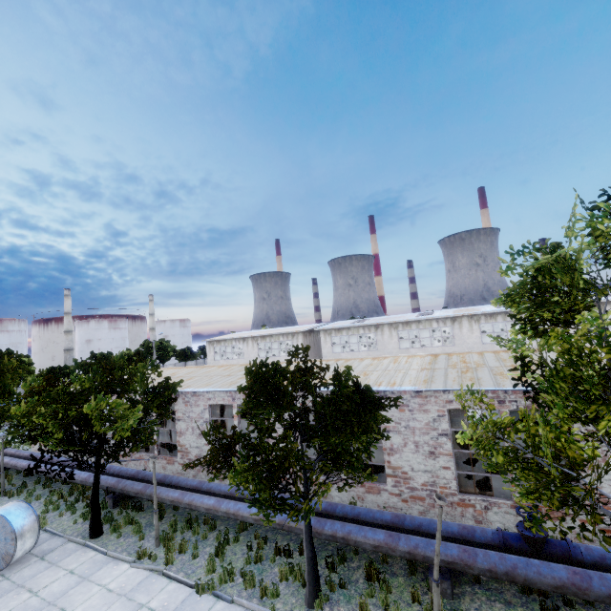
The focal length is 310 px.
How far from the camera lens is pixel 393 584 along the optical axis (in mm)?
9008

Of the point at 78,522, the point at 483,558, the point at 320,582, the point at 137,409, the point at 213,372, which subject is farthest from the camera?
the point at 213,372

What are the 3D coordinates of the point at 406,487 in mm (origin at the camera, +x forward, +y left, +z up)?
(12078, -3982, -7190)

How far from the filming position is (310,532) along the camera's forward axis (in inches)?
349

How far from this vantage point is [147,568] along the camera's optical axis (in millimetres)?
10531

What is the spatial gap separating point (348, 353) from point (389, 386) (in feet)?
78.4

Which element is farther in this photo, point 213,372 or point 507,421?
point 213,372

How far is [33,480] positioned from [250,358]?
25575mm

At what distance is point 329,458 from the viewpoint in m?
9.55

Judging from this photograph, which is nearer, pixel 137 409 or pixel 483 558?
pixel 483 558

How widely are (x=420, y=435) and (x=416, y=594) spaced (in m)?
4.77

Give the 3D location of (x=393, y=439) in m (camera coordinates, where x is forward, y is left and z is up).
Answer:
(12.36, -3.57, -5.43)

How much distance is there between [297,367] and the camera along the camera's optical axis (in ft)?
26.4

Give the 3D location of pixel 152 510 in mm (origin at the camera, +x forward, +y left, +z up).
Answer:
(14438, 7241, -9678)

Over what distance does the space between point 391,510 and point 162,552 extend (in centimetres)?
890

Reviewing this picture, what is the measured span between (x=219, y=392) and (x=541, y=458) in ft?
46.1

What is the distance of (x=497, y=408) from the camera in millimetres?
10828

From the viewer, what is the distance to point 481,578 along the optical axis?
29.4 feet

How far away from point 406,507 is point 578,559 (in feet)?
17.5

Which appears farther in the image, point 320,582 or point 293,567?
point 293,567

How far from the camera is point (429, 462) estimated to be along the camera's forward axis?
1175 centimetres

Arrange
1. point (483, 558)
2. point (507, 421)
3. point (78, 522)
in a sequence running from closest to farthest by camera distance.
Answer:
1. point (507, 421)
2. point (483, 558)
3. point (78, 522)

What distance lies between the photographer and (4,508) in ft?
38.3
